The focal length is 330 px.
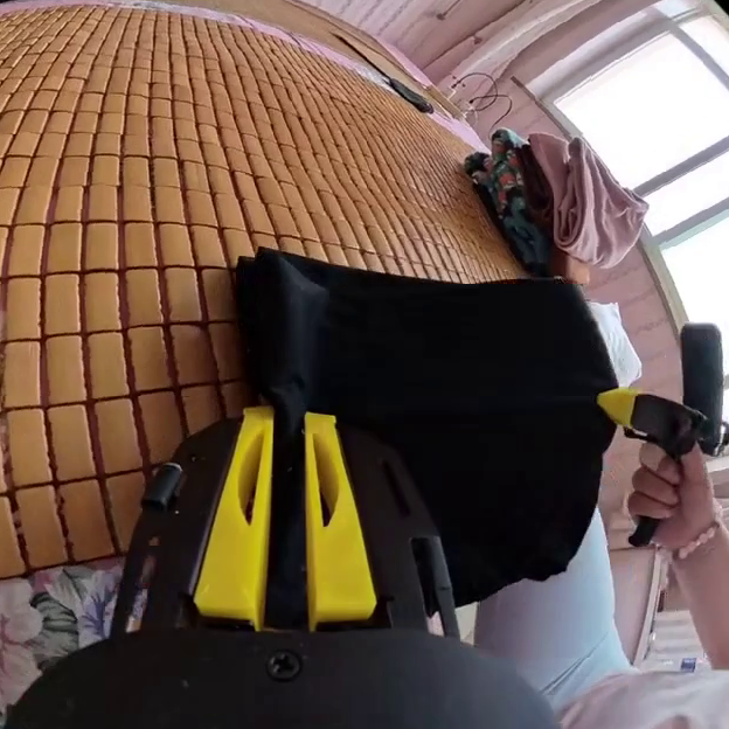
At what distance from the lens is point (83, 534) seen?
0.408ft

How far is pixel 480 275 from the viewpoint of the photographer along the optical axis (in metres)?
0.603

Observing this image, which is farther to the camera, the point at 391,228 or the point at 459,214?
the point at 459,214

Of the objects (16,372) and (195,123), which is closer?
(16,372)

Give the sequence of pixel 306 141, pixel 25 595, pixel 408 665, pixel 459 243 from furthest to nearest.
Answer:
pixel 459 243 > pixel 306 141 > pixel 25 595 > pixel 408 665

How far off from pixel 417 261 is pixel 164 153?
1.137ft

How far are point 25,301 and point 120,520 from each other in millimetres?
161

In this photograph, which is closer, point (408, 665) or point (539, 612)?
point (408, 665)

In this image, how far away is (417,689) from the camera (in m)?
0.038

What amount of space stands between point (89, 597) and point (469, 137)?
1742 mm

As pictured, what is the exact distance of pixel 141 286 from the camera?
0.658ft

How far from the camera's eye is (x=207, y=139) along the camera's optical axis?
0.308m

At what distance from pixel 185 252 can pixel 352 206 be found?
0.259 m

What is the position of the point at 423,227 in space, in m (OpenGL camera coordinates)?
(0.102, 0.224, -0.524)

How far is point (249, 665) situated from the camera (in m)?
0.037

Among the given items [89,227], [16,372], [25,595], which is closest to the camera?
[25,595]

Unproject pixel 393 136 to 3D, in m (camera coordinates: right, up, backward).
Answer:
(0.085, 0.507, -0.652)

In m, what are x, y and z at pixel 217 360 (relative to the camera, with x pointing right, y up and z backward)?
(-0.105, 0.005, -0.223)

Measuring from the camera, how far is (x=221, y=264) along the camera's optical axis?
252mm

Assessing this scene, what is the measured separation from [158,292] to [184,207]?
99 millimetres

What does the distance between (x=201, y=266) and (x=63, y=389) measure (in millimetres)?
142

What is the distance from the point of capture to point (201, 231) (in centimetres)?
25.0

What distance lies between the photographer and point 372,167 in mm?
522
